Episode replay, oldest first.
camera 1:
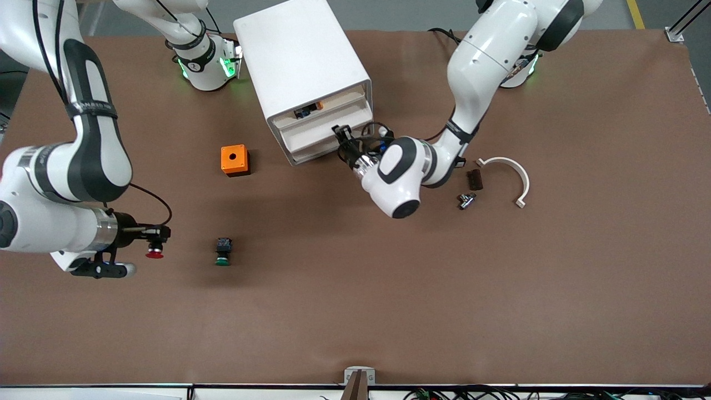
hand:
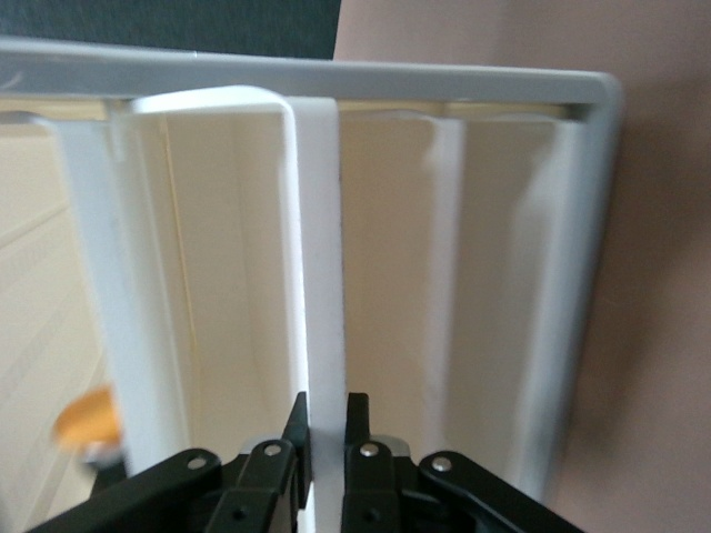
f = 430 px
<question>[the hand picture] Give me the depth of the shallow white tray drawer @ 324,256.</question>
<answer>Estimated at 115 millimeters.</answer>
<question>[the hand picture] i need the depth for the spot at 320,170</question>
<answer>Its depth is about 109 millimeters.</answer>
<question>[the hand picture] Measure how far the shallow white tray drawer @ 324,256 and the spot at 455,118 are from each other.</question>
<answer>I get 105 millimeters.</answer>
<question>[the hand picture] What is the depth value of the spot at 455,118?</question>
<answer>183 millimeters or so.</answer>
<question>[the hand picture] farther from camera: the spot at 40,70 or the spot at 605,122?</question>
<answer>The farther one is the spot at 605,122.</answer>
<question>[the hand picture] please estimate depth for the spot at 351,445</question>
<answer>About 124 millimeters from the camera.</answer>
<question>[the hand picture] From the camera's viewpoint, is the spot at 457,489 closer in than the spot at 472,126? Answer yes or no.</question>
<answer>yes</answer>
